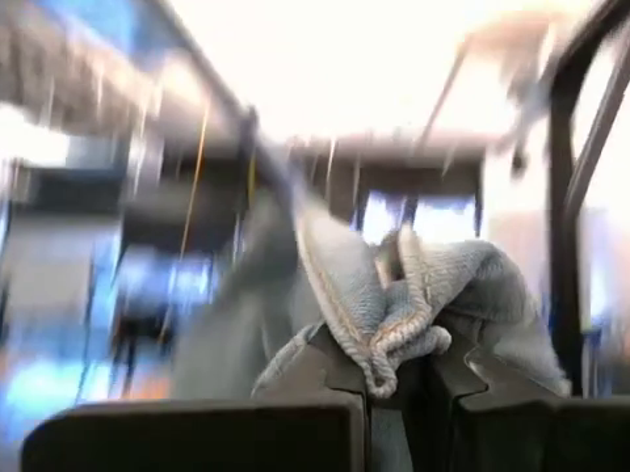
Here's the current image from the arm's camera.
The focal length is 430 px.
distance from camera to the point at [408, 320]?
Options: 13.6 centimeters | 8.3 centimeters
8.3 centimeters
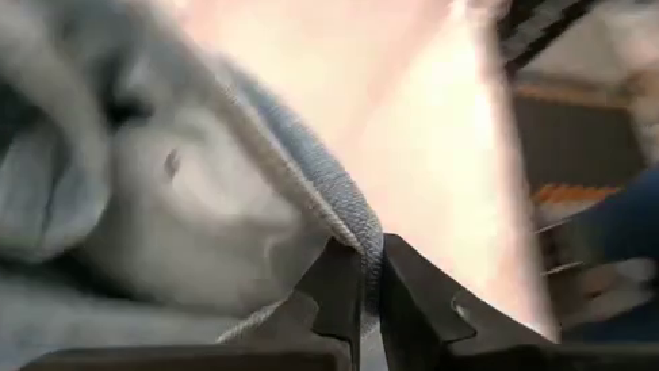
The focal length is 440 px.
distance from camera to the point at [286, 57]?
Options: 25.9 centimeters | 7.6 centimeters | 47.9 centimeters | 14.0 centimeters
47.9 centimeters
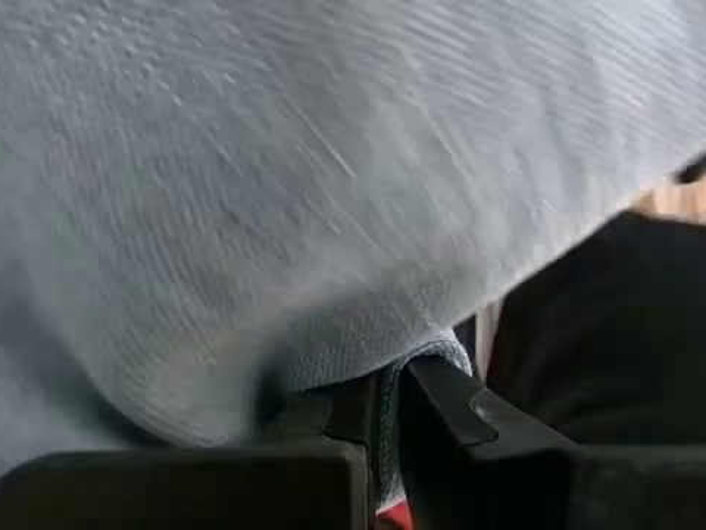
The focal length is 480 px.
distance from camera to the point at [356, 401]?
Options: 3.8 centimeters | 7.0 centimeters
7.0 centimeters
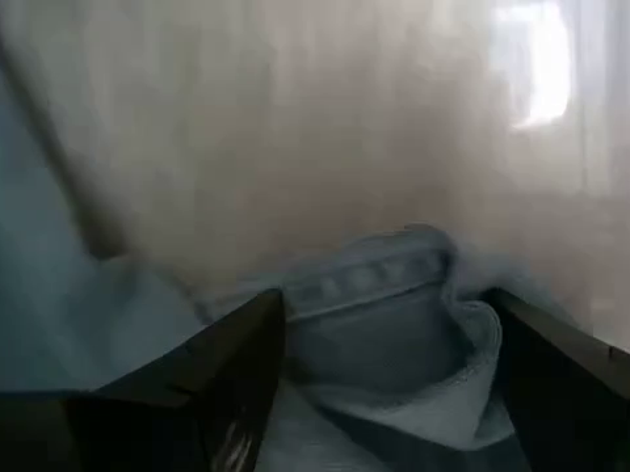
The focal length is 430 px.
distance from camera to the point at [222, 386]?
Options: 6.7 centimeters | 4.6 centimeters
6.7 centimeters
